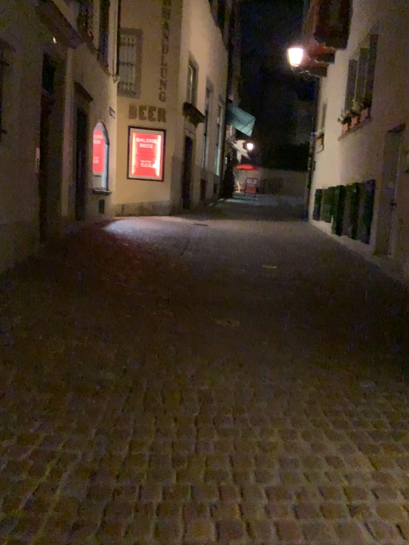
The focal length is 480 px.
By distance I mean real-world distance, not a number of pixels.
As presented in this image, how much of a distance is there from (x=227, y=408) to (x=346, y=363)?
3.63ft

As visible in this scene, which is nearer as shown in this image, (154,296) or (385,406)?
(385,406)

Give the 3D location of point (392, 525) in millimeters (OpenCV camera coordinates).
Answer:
(689, 927, 1767)

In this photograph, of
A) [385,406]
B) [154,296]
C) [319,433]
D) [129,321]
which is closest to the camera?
[319,433]

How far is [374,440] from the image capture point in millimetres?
2347

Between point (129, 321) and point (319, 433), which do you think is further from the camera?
point (129, 321)

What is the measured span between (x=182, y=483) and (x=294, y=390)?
3.62ft

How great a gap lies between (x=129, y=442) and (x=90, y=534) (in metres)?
0.59

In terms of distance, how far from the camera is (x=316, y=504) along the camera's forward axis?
1878mm

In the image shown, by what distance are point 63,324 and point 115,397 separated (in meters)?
1.30

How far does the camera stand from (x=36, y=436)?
7.53 feet

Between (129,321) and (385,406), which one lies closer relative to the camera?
(385,406)

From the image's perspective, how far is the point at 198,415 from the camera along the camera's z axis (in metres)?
2.57

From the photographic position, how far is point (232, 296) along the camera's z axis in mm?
4928

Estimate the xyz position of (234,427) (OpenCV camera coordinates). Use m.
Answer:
(0.15, 0.79, 2.45)

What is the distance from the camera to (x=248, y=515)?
182 cm

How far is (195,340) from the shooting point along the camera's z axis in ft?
12.2

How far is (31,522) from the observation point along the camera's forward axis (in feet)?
5.77

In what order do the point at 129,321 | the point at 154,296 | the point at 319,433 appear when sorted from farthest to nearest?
1. the point at 154,296
2. the point at 129,321
3. the point at 319,433

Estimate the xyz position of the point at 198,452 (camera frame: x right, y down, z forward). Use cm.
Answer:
(-3, 83, 223)

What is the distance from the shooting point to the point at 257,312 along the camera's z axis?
445 centimetres

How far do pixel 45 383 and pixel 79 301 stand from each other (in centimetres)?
169

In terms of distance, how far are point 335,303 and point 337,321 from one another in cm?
58
